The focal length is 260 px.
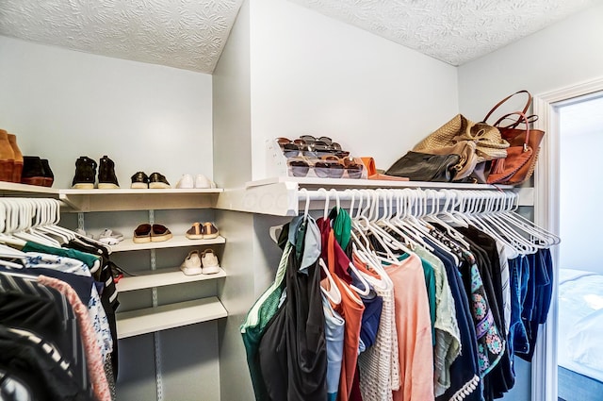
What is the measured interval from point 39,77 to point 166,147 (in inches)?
24.9

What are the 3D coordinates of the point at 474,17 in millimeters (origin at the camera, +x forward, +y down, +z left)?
(1163, -833, -788)

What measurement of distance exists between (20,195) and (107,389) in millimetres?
1088

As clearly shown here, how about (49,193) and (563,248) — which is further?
(563,248)

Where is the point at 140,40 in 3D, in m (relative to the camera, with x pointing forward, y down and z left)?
(1.27, -0.79, 0.80)

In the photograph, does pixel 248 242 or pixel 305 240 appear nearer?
pixel 305 240

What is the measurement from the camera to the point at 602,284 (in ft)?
7.10

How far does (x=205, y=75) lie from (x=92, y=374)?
162 centimetres

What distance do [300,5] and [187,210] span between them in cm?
123

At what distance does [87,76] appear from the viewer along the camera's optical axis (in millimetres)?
1363

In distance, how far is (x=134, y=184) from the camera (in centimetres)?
129

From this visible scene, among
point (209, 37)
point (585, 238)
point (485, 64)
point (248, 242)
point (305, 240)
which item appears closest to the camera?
point (305, 240)

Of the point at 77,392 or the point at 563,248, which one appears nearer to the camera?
the point at 77,392

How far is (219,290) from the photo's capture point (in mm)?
1555

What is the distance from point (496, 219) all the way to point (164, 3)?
1757 millimetres

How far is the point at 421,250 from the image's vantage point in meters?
0.79

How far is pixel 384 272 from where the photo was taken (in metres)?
0.72

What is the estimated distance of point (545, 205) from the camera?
49.8 inches

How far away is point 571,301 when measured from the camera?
1916 millimetres

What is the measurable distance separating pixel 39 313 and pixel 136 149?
4.21 ft

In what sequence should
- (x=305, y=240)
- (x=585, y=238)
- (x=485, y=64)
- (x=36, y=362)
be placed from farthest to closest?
(x=585, y=238) → (x=485, y=64) → (x=305, y=240) → (x=36, y=362)

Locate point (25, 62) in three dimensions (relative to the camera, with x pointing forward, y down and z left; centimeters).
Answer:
(125, -67, 135)

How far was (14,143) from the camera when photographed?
0.97 metres
